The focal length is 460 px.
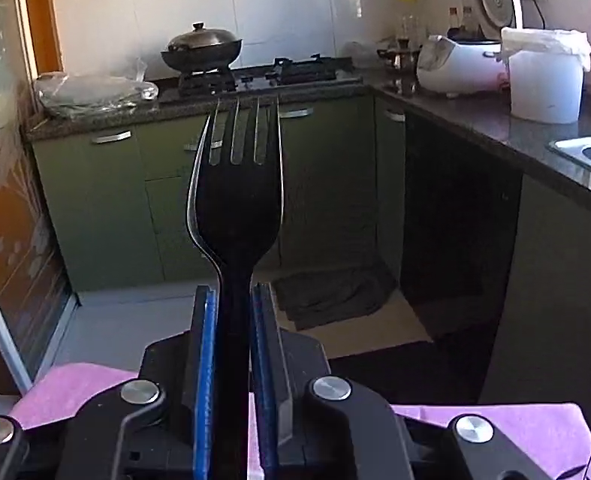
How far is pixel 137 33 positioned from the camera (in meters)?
1.818

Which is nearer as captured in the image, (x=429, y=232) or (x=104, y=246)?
(x=429, y=232)

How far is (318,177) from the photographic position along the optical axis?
5.636ft

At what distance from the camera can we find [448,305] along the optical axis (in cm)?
130.1

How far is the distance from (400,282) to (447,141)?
2.269 ft

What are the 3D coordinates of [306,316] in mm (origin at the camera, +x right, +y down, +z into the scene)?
(43, 285, 1716)

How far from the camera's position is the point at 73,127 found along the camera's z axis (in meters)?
1.463

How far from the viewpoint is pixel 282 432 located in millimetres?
73

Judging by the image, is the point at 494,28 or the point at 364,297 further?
the point at 364,297

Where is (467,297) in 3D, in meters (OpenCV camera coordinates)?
(0.463, 0.160, 1.178)

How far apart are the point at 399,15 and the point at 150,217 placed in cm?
146.3

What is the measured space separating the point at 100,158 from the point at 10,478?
1.642 metres

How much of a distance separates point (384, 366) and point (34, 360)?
45.36 inches

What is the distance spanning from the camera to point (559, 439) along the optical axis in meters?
0.354

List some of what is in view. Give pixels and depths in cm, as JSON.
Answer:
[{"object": "black plastic fork", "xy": [236, 184], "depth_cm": 11.9}]

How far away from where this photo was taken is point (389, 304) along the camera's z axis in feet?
5.714

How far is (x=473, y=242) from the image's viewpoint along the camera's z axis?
1.098 m

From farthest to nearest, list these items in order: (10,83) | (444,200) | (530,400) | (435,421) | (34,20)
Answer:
(34,20), (10,83), (444,200), (530,400), (435,421)
